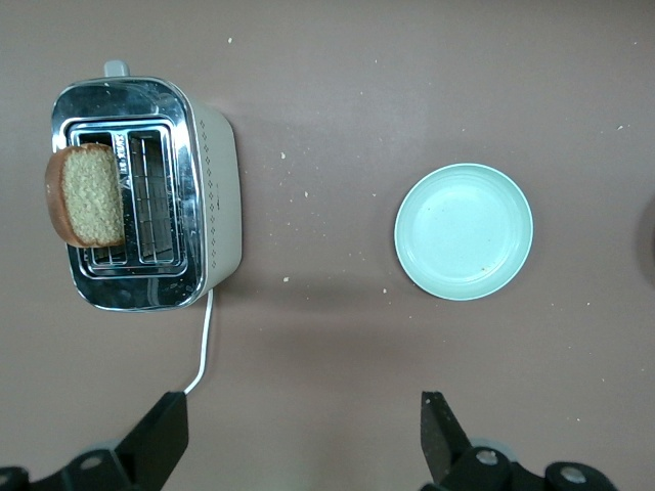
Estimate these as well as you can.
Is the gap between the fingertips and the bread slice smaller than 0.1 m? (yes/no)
no

